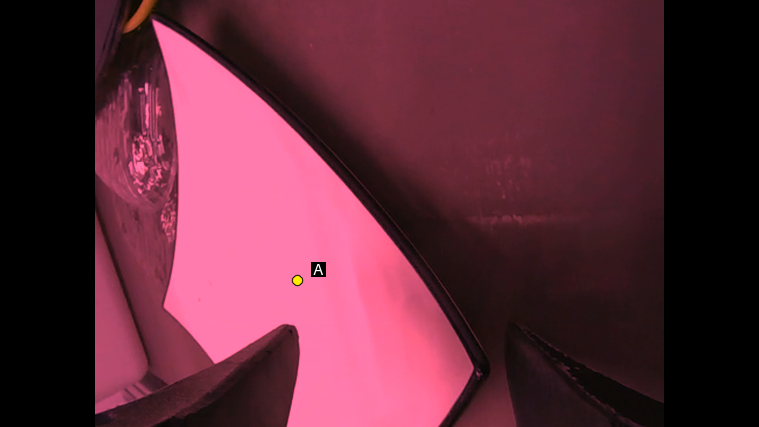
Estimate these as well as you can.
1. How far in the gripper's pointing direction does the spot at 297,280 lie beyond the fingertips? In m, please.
0.054 meters.
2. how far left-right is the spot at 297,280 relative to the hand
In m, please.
Left by 0.050 meters.
